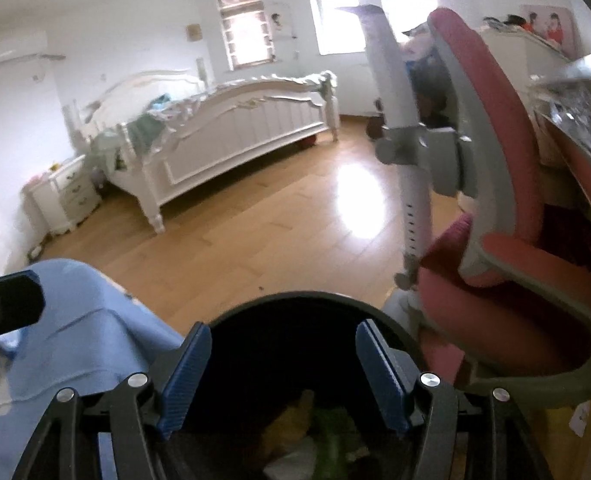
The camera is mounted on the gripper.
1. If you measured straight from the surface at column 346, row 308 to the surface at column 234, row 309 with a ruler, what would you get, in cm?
13.2 cm
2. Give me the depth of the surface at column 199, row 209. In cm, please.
161.0 cm
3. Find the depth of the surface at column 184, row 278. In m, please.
1.077 m
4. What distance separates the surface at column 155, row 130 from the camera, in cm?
120.2 cm
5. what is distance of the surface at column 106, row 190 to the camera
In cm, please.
237.4 cm
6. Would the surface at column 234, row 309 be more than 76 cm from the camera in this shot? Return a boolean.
False
